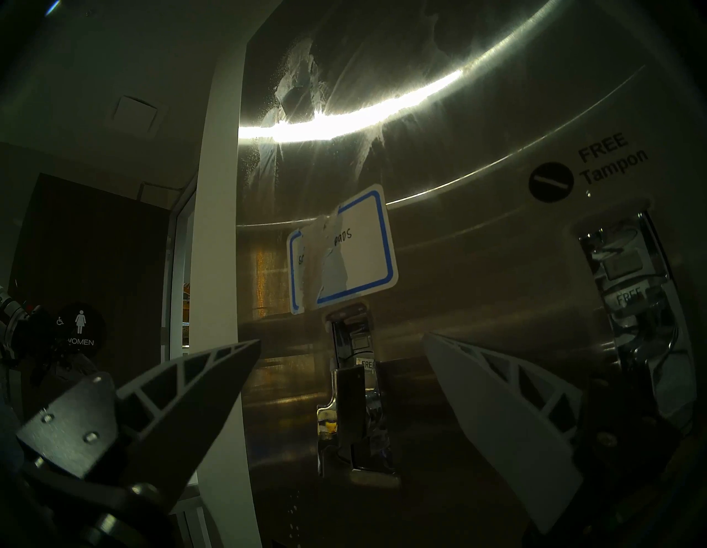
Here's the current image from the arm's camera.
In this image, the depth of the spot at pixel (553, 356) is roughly 8.3 centimetres.
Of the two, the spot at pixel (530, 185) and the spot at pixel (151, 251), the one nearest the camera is the spot at pixel (530, 185).
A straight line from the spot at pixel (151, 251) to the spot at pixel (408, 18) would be 198.5 centimetres long.
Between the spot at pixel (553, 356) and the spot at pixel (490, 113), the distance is 10.3 centimetres.
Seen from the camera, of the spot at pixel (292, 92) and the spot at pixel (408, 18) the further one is the spot at pixel (292, 92).
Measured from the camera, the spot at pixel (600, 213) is 7.8 centimetres away.
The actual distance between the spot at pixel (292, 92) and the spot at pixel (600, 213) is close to 25.3 centimetres.
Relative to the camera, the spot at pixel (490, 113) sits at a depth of 10.9 centimetres.
